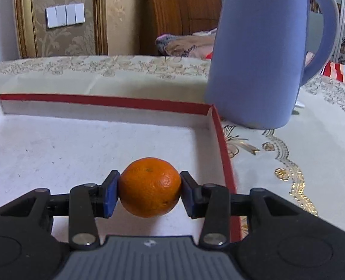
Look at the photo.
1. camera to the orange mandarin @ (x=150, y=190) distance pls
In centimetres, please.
About 11 centimetres.
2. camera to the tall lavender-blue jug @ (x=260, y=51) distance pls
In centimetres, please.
About 26 centimetres.
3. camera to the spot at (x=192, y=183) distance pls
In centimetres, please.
About 11 centimetres.
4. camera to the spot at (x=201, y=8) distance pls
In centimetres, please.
About 121 centimetres.
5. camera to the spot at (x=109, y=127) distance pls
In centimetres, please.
About 27 centimetres.
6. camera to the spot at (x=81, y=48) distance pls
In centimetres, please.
About 89 centimetres.
